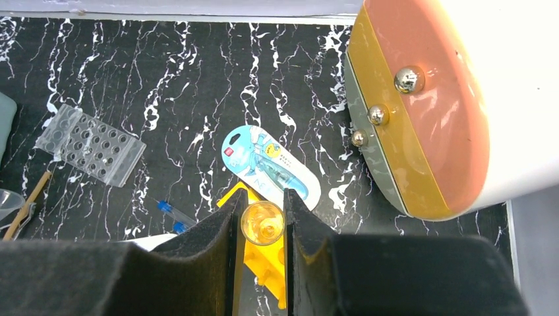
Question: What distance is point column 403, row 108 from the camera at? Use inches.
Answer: About 10.1 in.

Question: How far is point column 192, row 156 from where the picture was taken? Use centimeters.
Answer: Close to 43.8 cm.

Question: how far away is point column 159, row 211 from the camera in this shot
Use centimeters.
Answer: Roughly 42.1 cm from the viewpoint.

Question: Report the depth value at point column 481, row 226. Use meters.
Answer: That's 0.395 m.

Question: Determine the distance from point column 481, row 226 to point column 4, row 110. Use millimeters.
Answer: About 733 mm, straight-line.

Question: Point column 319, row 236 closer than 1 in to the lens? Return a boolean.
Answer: False

